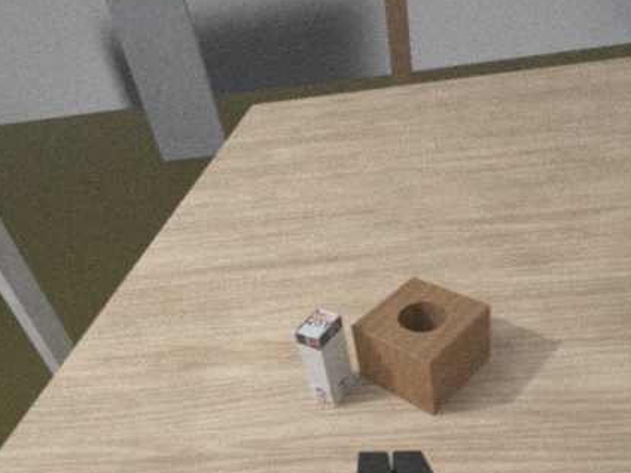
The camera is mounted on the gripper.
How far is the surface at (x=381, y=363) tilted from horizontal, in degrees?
90
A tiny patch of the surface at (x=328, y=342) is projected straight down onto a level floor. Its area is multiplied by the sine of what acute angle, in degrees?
0
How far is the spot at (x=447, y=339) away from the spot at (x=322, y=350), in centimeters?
7.9
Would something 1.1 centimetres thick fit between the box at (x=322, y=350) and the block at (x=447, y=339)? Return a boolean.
false
